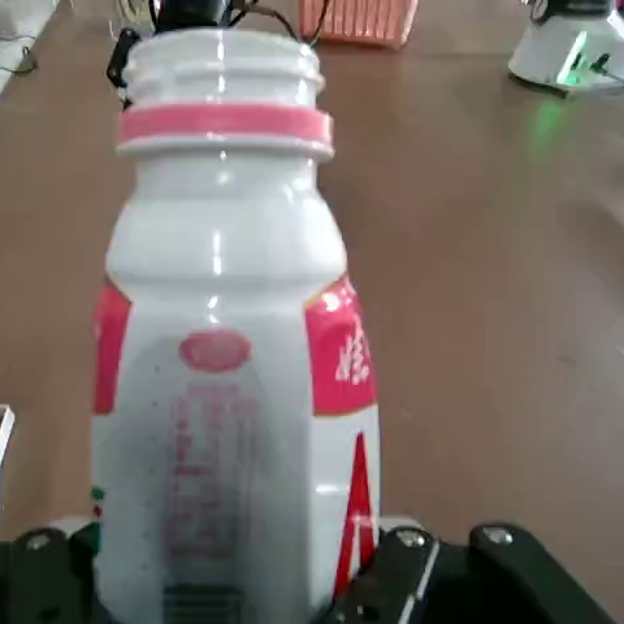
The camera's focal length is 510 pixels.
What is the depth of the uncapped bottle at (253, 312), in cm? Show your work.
Physical size ≈ 4.7 cm
Opposite edges: (98, 312), (360, 312)
Size in pixels = 360 - 98 = 262 px
Depth = focal length × physical size / size in pixels = 510 × 4.7 / 262 = 9.1 cm
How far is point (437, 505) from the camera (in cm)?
37.0
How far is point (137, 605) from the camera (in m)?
0.090
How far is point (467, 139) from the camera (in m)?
0.768
